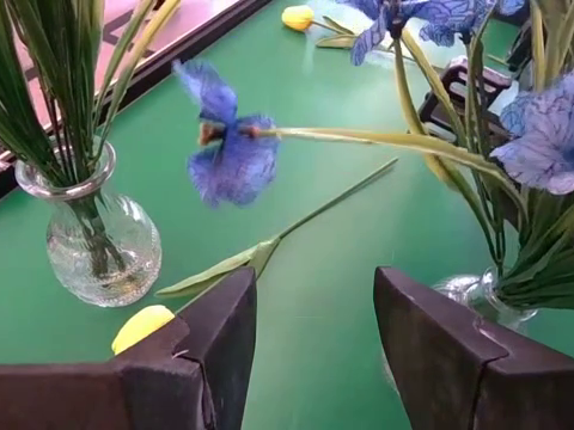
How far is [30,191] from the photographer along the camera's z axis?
0.197 m

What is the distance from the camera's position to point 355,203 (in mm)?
388

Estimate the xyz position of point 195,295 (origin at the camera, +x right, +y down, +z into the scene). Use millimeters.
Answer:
(-72, 64, 304)

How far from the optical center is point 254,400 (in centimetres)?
26.4

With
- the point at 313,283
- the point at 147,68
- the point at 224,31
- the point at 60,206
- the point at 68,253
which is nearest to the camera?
the point at 60,206

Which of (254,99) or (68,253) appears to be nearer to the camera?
(68,253)

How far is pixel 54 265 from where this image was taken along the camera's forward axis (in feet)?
0.834

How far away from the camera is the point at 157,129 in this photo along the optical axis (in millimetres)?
421

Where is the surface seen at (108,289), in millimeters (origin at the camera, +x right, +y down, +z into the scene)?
(-125, 52, 267)

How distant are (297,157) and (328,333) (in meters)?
0.197

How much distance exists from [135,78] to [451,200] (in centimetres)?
37.9

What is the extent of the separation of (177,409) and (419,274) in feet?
1.074

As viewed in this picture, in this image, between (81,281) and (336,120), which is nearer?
(81,281)

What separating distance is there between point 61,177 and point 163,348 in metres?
0.174

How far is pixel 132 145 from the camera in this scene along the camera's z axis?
401 mm

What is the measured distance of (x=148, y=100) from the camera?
1.475 ft

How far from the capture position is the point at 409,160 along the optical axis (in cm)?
43.7
